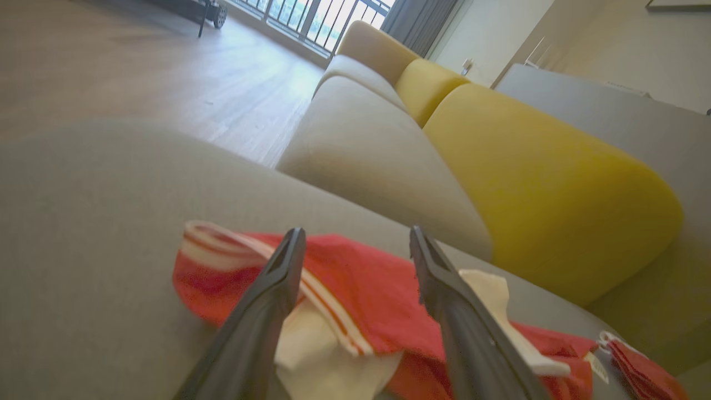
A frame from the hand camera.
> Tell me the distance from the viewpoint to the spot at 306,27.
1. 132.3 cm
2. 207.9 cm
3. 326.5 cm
3
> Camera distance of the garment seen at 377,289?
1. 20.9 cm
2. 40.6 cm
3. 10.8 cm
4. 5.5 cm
1
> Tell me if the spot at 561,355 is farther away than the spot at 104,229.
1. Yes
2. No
1
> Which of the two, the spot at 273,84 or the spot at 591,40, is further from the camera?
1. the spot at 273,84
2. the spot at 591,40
1
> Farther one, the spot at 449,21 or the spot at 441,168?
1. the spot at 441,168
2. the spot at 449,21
2
